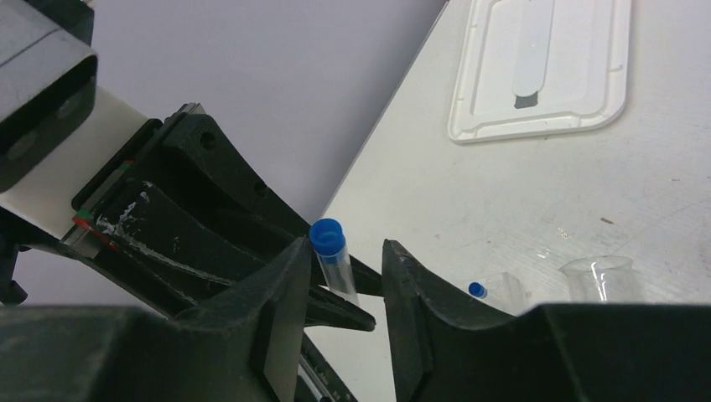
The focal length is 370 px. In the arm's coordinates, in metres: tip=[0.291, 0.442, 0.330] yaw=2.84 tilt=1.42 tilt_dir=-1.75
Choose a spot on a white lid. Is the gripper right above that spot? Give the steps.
White lid: at (542, 79)
Going straight down, the gripper lands at: (345, 244)
Error right in the image ≈ 0.066 m
Error up in the image ≈ 0.312 m
Image right, in the arm's axes = (cos(yaw), sin(yaw)) = (cos(2.84), sin(2.84)) = (-0.955, 0.297)
Image up, in the arm's axes = (-sin(yaw), cos(yaw)) = (-0.297, -0.955)
Move = error right × image right + error up × image up = 0.066 × (-0.955, 0.297) + 0.312 × (-0.297, -0.955) = (-0.156, -0.278) m
New position = tip + move = (0.291, 0.442) + (-0.156, -0.278) = (0.135, 0.164) m
Length of the move = √((-0.156)² + (-0.278)²) = 0.319 m
Lined up (within 0.02 m)? 0.319 ≥ 0.02, so no
